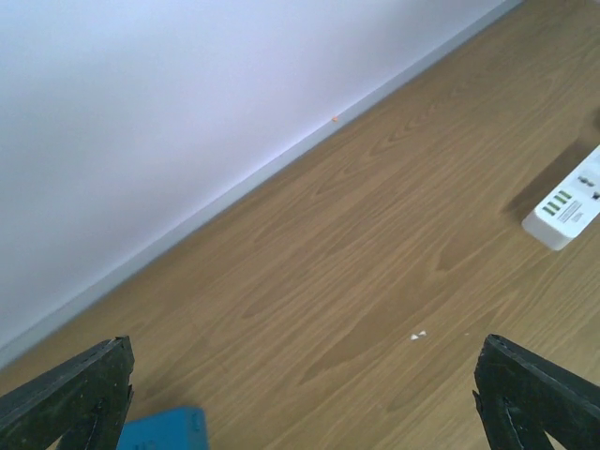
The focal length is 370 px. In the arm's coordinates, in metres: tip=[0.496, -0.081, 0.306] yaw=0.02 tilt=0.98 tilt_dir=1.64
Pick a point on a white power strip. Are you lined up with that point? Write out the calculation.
White power strip: at (567, 210)
Spot straight below the gripper: (326, 421)
Error right in the picture ≈ 0.275 m
Error up in the picture ≈ 0.197 m
Picture right, in the arm's axes = (cos(yaw), sin(yaw)) = (cos(0.02), sin(0.02)) = (1.000, 0.020)
Picture up, in the arm's axes = (-sin(yaw), cos(yaw)) = (-0.020, 1.000)
Move = error right × picture right + error up × picture up = 0.275 × (1.000, 0.020) + 0.197 × (-0.020, 1.000) = (0.271, 0.203) m
Goal = tip + move = (0.496, -0.081) + (0.271, 0.203) = (0.767, 0.122) m
Distance to move = √(0.271² + 0.203²) = 0.339 m
Lined up (within 0.02 m)? 0.339 ≥ 0.02, so no
